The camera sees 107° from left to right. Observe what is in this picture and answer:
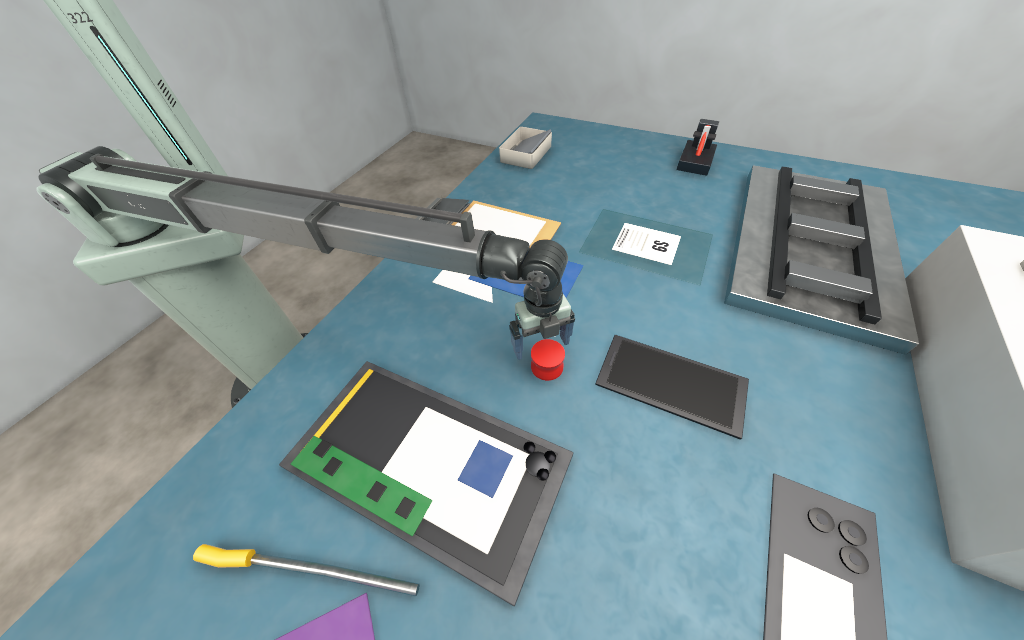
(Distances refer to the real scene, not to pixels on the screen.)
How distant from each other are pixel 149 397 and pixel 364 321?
1.49 m

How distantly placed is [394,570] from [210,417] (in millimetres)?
1484

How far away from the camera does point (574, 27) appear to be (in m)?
2.23

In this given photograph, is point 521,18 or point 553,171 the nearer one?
point 553,171

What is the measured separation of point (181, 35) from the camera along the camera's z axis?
1722 millimetres

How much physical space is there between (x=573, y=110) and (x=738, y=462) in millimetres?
2496

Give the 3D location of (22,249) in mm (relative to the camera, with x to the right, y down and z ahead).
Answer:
(-1906, -274, 1497)

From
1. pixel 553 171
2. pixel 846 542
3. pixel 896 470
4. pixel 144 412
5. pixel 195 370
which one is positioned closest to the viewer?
pixel 846 542

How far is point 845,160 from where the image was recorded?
2109 millimetres

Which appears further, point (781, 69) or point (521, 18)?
point (521, 18)

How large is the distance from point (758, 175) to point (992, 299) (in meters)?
0.68

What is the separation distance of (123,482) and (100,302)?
2.836 ft

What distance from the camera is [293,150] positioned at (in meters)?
2.36

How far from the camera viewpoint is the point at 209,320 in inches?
46.86

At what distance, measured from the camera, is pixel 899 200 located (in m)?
1.16

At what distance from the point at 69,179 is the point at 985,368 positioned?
5.926ft

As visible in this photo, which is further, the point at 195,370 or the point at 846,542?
the point at 195,370

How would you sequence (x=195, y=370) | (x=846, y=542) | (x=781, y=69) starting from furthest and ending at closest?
(x=781, y=69) > (x=195, y=370) > (x=846, y=542)

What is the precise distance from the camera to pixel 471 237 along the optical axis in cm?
63.6

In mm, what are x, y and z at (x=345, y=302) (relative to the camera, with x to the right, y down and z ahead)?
(-422, -44, 975)

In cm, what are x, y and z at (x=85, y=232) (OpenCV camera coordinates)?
(-102.8, -21.1, 92.7)

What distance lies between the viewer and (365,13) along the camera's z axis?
98.96 inches

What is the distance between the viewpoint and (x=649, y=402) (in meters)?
0.76
